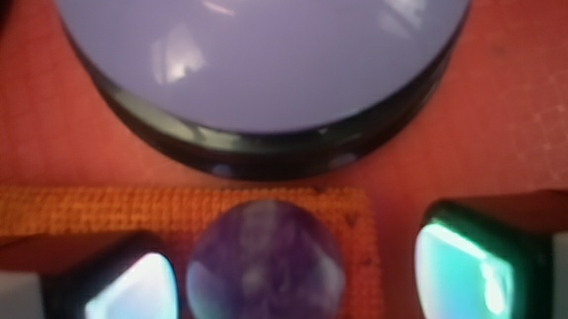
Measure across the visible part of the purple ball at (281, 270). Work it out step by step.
True size ≈ 2.3 cm
Edge pixels: (195, 317), (332, 243)
Size in the image = sqrt((332 - 195)^2 + (317 - 243)^2) = 156 px
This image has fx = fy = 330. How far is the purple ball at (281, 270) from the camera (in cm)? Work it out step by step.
Distance from the camera = focal length * true size / size in the image = 330 * 2.3 / 156 = 4.9 cm
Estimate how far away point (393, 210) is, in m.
0.08
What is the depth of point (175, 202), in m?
0.07
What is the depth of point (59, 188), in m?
0.07
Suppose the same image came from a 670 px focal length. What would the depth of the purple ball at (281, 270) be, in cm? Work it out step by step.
Distance from the camera = focal length * true size / size in the image = 670 * 2.3 / 156 = 9.9 cm
